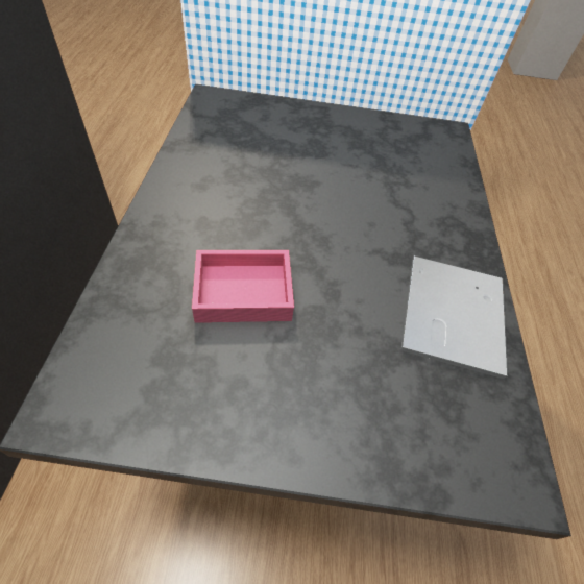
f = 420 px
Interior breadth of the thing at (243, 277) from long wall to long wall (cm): 8.3
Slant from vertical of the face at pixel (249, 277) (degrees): 90
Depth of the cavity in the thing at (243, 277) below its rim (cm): 2.5
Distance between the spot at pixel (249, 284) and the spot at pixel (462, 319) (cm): 29.4
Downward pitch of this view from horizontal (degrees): 52
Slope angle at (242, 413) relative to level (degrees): 0
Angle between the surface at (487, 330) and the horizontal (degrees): 0
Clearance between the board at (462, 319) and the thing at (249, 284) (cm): 14.6
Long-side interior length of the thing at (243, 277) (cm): 11.3
